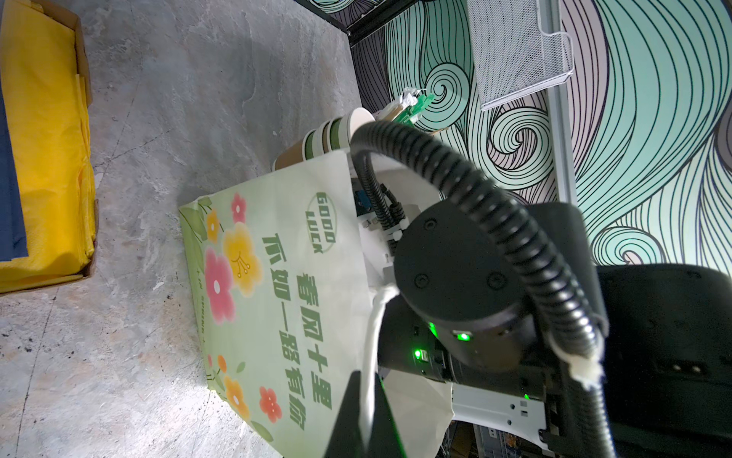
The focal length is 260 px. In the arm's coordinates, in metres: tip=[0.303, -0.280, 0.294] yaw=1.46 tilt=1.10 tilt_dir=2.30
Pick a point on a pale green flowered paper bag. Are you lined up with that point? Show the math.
Pale green flowered paper bag: pixel (277, 278)
Where the gripper would land if it went straight down: (133, 337)
Gap right in the picture: about 0.009 m
Gap up in the picture: about 0.041 m
Picture right, in the arm's axes = (cos(yaw), sin(yaw)) = (cos(1.46), sin(1.46)) = (0.111, 0.994)
Picture up, in the arm's axes = (-sin(yaw), cos(yaw)) = (-0.994, 0.111)
Move = gap right * picture right + gap up * picture up = 0.009 * (0.111, 0.994) + 0.041 * (-0.994, 0.111) = (-0.040, 0.013) m
Goal = tip + move = (0.303, -0.280) + (-0.040, 0.013) = (0.263, -0.267) m
Length of the move = sqrt((-0.040)^2 + 0.013^2) = 0.042 m
Lined up (within 0.02 m)? 0.042 >= 0.02, so no
